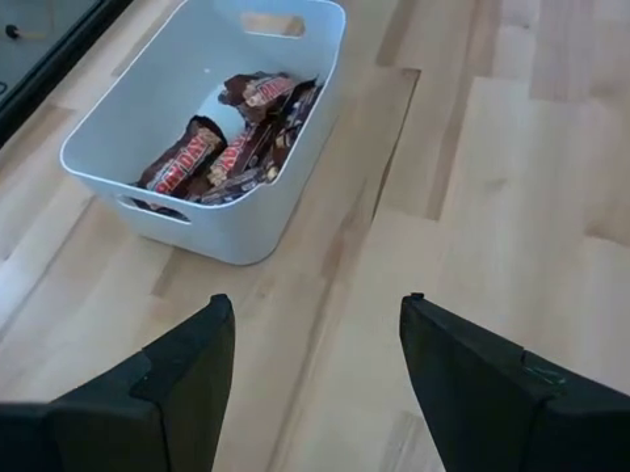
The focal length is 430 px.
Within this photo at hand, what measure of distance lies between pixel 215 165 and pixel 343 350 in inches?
6.25

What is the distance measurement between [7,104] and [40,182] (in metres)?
0.111

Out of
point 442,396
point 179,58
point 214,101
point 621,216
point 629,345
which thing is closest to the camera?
point 442,396

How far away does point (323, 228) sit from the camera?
0.304 meters

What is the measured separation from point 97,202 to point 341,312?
22.0 cm

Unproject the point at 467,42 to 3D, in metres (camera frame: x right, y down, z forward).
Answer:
(0.137, -0.175, 0.396)

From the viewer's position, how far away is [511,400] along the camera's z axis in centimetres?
6.6

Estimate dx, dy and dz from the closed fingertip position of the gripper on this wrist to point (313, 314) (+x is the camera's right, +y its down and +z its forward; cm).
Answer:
(-0.3, 3.0, 16.2)

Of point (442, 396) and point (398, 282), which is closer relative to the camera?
point (442, 396)

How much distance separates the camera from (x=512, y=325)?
25.8cm

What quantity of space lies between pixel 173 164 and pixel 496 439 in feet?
0.943

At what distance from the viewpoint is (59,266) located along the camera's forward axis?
307mm

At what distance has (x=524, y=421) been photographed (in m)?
0.063

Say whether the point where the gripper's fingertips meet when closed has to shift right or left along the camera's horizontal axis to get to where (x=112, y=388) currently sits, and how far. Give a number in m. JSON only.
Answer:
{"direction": "left", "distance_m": 0.031}

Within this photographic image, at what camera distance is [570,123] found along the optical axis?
335 mm

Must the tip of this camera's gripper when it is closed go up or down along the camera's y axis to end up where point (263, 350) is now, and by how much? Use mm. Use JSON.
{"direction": "down", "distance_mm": 51}

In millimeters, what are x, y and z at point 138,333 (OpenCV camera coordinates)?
(-118, 65, 273)

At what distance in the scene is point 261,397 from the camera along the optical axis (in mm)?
247

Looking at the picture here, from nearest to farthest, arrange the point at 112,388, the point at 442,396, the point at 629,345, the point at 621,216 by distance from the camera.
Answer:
1. the point at 112,388
2. the point at 442,396
3. the point at 629,345
4. the point at 621,216

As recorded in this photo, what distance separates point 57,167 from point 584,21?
48.8 cm

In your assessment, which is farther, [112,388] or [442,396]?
[442,396]

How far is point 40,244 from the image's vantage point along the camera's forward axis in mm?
320

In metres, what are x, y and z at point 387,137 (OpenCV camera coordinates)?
(0.057, -0.079, 0.345)

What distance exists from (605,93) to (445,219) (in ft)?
0.575

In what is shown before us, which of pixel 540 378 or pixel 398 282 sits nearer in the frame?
pixel 540 378

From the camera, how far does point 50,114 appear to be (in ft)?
1.320

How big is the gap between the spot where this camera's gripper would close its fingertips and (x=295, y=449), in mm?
156
